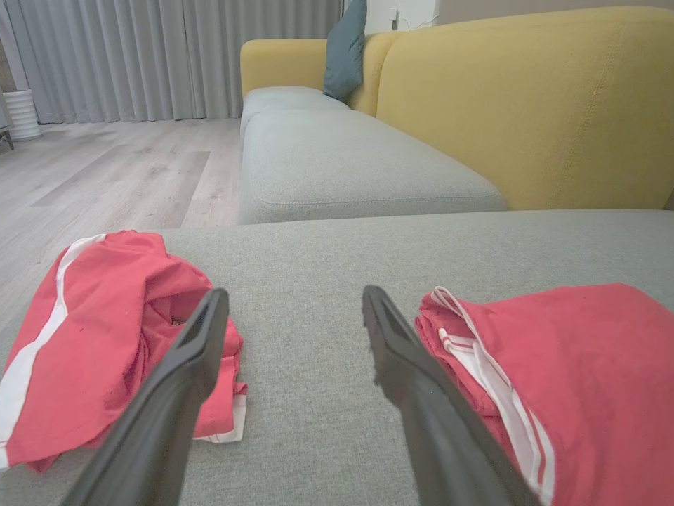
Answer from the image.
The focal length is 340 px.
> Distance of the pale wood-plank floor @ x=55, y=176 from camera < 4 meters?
Yep.
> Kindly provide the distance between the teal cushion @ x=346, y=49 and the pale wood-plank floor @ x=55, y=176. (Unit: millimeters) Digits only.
1750
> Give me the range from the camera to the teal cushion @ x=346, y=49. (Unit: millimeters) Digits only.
1792
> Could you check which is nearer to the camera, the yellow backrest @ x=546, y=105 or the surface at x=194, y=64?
yellow backrest @ x=546, y=105
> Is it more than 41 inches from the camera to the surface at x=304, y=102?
Yep.
